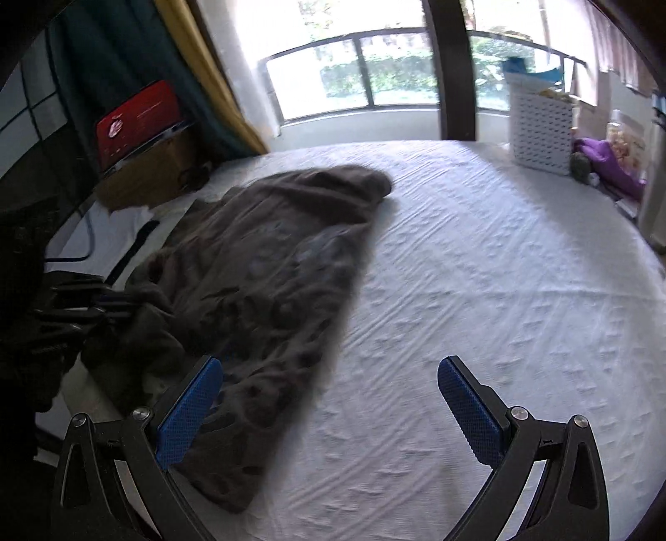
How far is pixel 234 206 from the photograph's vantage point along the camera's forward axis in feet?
0.817

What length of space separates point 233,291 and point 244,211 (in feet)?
0.319

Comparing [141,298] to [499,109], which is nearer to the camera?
[141,298]

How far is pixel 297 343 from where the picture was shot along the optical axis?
169 mm

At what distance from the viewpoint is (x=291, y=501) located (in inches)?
4.14

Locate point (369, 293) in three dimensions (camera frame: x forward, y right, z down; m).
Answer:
(0.190, 0.029, 0.007)

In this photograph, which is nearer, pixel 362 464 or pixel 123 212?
pixel 362 464

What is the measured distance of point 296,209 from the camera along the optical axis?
0.238 metres

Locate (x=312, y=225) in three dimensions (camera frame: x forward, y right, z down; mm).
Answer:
(233, -17, -55)

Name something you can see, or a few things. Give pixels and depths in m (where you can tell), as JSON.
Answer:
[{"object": "red screen", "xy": [137, 120]}, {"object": "white laundry basket", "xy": [541, 133]}, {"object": "cardboard box", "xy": [150, 174], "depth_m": 0.409}]

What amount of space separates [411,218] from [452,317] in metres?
0.118

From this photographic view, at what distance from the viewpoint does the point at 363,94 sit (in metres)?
1.504

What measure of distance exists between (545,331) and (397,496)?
14.1 centimetres

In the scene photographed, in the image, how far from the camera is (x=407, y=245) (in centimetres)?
21.4

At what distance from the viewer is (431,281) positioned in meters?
0.183

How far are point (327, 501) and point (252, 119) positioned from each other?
217.5 cm

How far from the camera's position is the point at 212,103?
0.368 m

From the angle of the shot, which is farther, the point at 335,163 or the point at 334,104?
the point at 334,104
